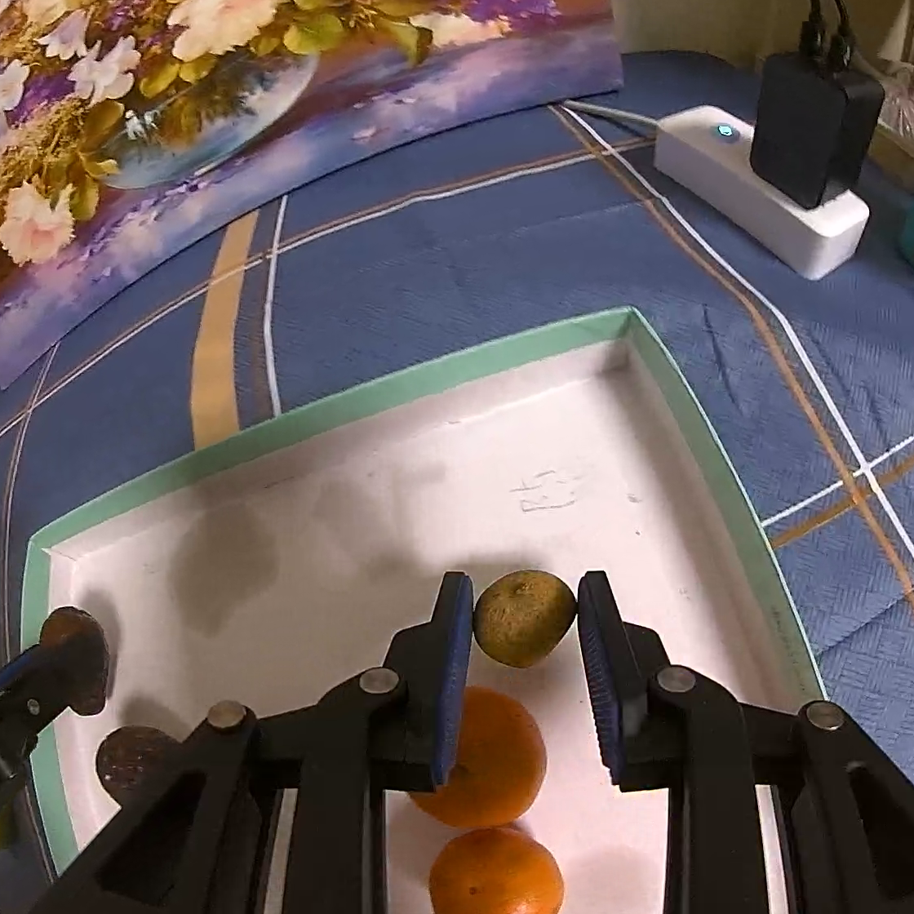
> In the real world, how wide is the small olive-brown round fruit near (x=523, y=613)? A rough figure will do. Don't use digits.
Twenty-six millimetres.
